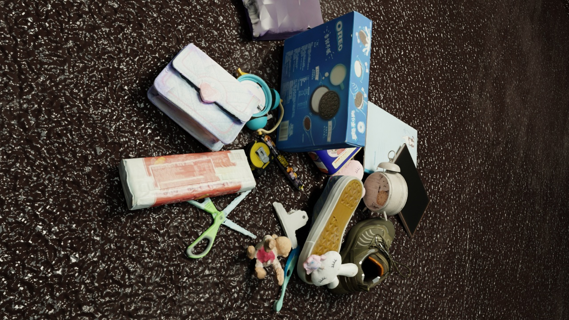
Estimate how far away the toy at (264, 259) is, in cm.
75.3
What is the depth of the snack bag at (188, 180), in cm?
67.3
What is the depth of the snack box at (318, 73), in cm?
78.0
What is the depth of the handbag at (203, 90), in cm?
68.7
